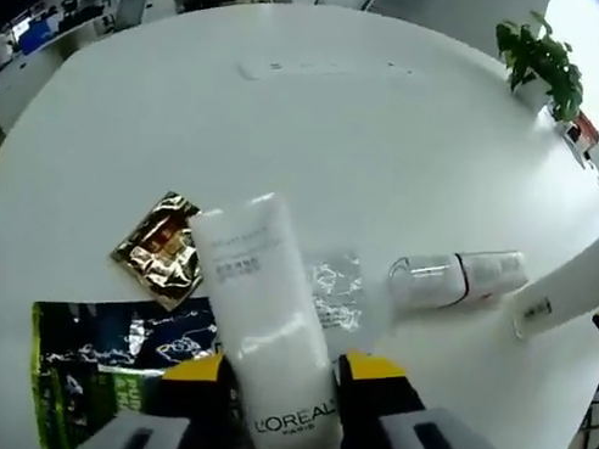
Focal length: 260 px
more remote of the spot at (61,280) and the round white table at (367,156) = the round white table at (367,156)
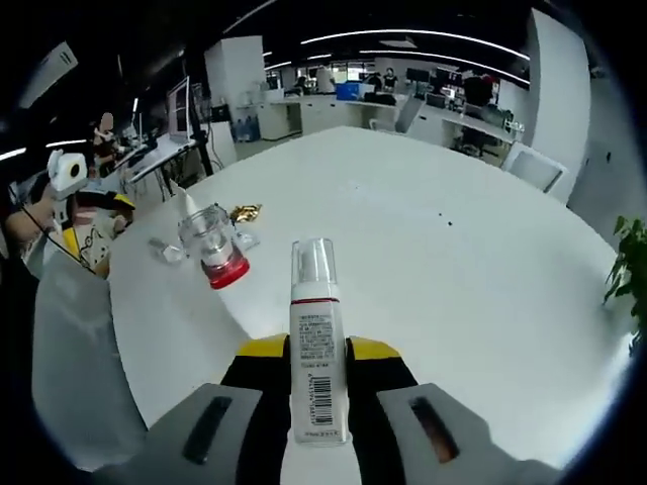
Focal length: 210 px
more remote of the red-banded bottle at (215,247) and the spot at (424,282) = the spot at (424,282)
